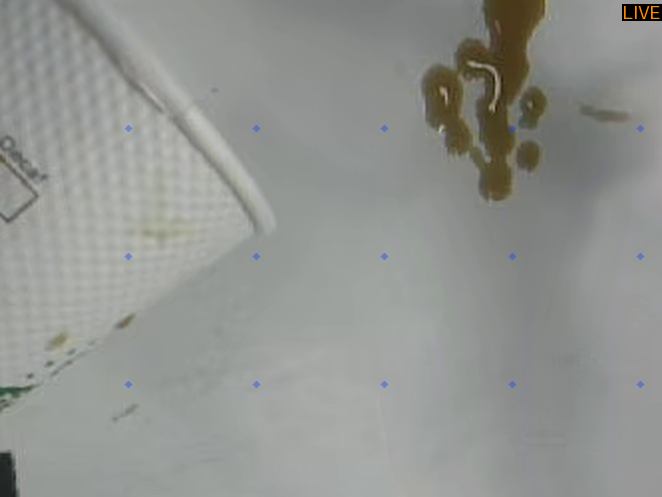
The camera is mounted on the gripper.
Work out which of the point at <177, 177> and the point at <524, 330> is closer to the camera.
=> the point at <177, 177>
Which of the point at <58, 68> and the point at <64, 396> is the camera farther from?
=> the point at <64, 396>
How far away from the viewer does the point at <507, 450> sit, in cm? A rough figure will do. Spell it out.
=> thirty-two centimetres
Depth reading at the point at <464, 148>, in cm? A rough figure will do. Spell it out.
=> twenty-nine centimetres
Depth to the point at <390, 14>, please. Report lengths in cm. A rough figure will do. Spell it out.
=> twenty-seven centimetres
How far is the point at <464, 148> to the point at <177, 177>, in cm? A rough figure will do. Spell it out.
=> thirteen centimetres
